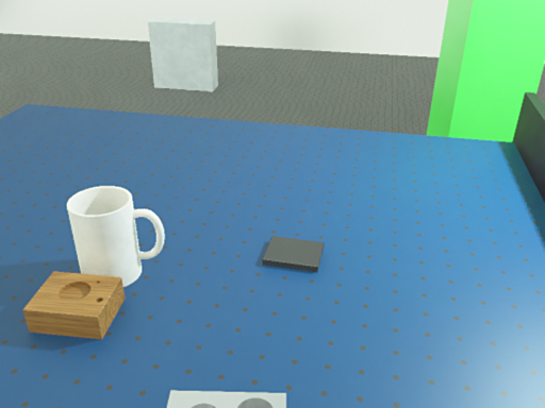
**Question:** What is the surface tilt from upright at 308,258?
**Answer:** roughly 90 deg

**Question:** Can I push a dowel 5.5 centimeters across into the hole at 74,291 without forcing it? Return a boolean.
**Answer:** false

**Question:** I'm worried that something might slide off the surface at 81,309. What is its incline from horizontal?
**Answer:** roughly 2 deg

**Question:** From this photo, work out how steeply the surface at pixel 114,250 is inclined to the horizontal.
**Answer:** roughly 90 deg

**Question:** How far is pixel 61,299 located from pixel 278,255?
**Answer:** roughly 28.9 centimeters

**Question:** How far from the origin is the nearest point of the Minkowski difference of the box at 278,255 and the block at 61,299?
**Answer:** roughly 19.1 centimeters

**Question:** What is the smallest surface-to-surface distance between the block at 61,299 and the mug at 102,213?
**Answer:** roughly 1.1 centimeters

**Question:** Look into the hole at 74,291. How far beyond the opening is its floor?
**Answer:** roughly 0.7 centimeters

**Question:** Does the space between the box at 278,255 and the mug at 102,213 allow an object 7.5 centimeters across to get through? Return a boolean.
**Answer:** true

